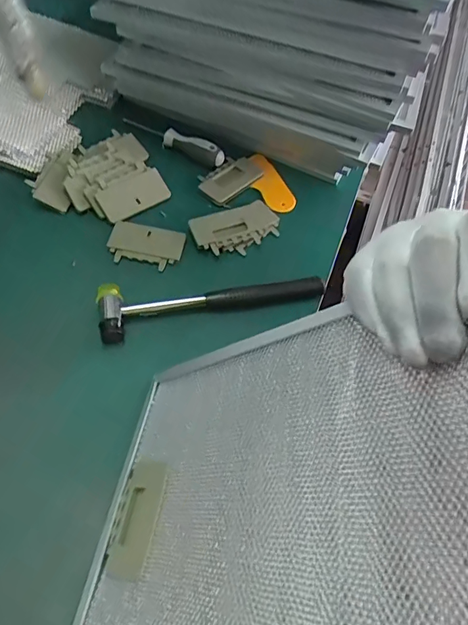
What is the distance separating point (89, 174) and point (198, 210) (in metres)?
0.137

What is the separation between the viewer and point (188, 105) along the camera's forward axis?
59.0 cm

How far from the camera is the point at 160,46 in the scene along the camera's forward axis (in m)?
0.520

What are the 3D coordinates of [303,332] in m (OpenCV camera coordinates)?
(0.047, 0.014, 0.316)

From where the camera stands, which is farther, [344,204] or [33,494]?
[344,204]

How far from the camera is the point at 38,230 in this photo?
541 millimetres

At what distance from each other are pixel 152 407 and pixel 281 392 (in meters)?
0.165

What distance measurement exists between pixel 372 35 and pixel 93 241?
0.365m

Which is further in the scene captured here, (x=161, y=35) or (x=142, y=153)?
(x=142, y=153)

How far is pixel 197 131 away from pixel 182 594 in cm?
55.5

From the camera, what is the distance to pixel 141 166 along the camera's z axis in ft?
1.907

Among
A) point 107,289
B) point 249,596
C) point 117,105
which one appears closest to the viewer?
point 249,596

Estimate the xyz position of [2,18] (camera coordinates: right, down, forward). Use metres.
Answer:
(-0.319, -0.404, 0.643)

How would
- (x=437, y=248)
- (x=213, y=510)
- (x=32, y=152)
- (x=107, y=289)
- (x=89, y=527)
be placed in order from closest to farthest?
(x=437, y=248) → (x=213, y=510) → (x=89, y=527) → (x=107, y=289) → (x=32, y=152)

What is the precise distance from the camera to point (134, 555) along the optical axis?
1.147ft

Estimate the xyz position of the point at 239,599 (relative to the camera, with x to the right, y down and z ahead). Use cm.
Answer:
(0.3, 16.5, 27.0)

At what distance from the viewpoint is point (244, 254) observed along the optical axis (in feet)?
1.823

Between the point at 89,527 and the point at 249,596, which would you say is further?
the point at 89,527

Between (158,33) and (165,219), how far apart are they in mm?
199

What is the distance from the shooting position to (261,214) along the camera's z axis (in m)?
0.577

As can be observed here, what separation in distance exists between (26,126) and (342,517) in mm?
578

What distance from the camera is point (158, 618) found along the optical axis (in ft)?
1.000

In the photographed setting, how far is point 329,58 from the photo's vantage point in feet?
1.589
